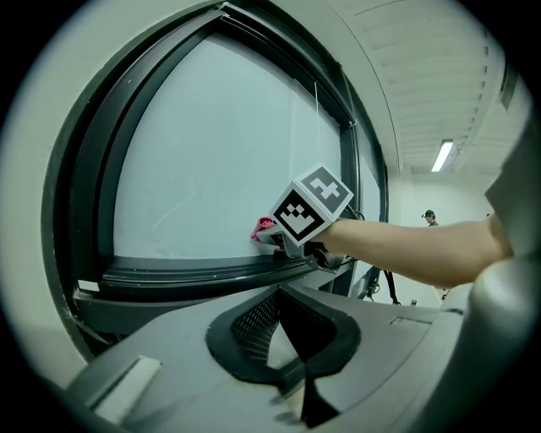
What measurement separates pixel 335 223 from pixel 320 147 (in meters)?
0.472

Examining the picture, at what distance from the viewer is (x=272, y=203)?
1.159 feet

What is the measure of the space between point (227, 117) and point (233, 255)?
0.339 m

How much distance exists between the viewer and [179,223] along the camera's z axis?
0.217m

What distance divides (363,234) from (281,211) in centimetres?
11.5

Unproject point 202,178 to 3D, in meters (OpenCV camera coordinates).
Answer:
(-0.143, -0.079, 0.238)

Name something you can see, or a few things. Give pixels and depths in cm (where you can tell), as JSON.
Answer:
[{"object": "cloth", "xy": [264, 226], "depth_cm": 27.2}, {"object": "distant person", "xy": [431, 219]}, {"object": "rail", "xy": [195, 273]}]

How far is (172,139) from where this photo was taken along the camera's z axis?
0.192 m

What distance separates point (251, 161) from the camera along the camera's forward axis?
1.001 feet

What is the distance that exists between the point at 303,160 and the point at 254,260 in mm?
371

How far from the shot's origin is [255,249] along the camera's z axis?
1.075 ft

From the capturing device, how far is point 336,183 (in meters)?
0.144

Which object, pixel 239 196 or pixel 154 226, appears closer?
pixel 154 226

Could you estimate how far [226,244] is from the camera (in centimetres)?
27.8

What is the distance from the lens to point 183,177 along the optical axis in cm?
21.4

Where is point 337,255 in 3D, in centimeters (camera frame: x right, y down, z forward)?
(11.2, 6.6, 20.0)

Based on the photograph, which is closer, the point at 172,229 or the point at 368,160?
the point at 172,229

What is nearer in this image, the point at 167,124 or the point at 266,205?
the point at 167,124
